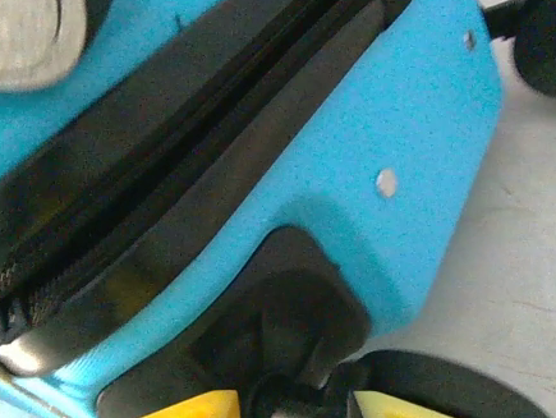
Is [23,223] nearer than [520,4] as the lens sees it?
Yes

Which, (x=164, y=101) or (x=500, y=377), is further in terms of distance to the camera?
(x=500, y=377)

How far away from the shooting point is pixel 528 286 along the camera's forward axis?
22.2cm

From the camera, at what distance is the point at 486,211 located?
26.7 centimetres

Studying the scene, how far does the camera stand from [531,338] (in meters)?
0.205

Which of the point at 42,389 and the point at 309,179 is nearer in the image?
the point at 42,389

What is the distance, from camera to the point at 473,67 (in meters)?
0.232

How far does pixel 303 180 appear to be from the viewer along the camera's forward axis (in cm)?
14.8

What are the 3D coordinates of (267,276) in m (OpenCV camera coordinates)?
(-0.003, 0.019, 0.137)

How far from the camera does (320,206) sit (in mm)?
154

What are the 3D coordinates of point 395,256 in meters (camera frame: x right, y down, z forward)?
(0.042, 0.017, 0.179)

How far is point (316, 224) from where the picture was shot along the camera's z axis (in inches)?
6.05

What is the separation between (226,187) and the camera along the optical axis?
12.1cm

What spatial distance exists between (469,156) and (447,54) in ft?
0.153

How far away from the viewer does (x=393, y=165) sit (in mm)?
182

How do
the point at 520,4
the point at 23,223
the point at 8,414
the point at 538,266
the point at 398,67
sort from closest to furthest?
the point at 23,223 → the point at 398,67 → the point at 538,266 → the point at 520,4 → the point at 8,414

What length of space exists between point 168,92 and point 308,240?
5.9 cm

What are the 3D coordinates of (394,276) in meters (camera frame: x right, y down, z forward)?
(0.041, 0.024, 0.177)

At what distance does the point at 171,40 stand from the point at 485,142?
0.172m

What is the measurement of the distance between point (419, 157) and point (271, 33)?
8.7 centimetres

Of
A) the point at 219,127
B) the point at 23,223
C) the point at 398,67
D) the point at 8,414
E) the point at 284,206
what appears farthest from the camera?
the point at 8,414

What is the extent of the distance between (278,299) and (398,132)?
82 mm

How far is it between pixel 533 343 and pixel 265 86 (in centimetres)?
15.7
